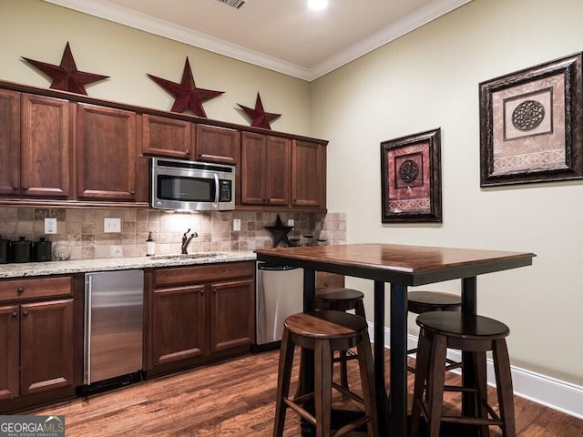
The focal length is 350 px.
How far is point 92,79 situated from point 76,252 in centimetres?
145

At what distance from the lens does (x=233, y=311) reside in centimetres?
306

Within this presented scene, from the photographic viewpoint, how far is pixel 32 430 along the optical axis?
2023mm

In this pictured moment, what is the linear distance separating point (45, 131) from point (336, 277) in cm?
284

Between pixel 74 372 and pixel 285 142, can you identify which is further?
pixel 285 142

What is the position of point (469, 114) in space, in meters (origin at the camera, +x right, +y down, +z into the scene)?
(1.40, -0.82, 2.71)

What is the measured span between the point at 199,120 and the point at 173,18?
0.96 metres

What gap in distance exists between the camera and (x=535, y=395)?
234 centimetres

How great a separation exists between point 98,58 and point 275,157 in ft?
5.90

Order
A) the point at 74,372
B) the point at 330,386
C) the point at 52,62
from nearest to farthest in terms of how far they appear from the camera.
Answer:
1. the point at 330,386
2. the point at 74,372
3. the point at 52,62

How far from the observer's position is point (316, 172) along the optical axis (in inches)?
159

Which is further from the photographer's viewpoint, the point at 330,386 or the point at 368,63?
the point at 368,63

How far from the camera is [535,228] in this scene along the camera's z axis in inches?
92.4

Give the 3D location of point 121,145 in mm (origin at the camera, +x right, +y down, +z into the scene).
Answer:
(-1365, -589, 2777)

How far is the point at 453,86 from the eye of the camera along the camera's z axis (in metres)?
2.83

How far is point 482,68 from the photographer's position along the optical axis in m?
2.63

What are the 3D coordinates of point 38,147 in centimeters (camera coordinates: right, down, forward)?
(-180, -51, 246)

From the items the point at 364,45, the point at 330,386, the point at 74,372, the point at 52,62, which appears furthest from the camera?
the point at 364,45

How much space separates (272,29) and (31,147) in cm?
231

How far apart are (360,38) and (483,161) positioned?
183cm

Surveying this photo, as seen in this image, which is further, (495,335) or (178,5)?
(178,5)

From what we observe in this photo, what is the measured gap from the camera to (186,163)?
3072mm

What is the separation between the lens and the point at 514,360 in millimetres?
2467
